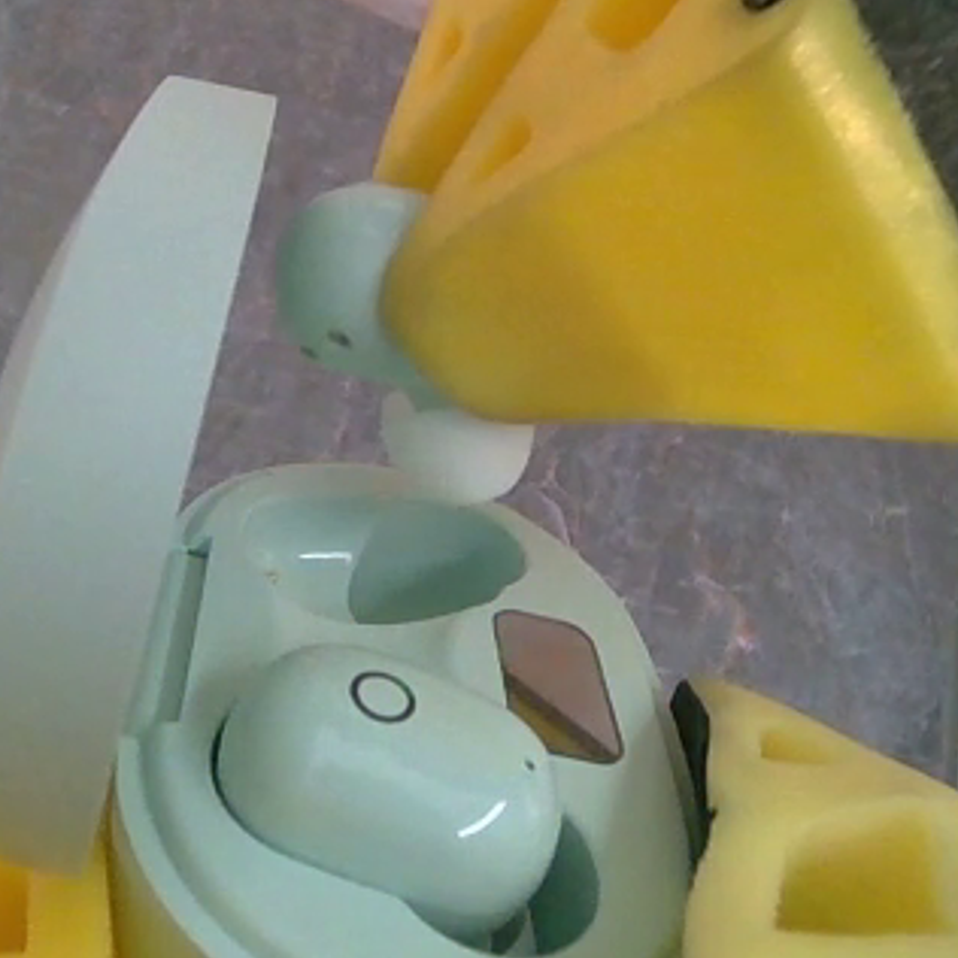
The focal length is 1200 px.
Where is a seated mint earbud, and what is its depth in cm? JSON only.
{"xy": [374, 771], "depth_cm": 6.8}
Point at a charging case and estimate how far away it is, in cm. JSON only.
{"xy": [110, 623], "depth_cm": 5.2}
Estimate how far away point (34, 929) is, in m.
0.06
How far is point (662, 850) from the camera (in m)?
0.07
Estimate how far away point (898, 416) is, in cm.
7.4
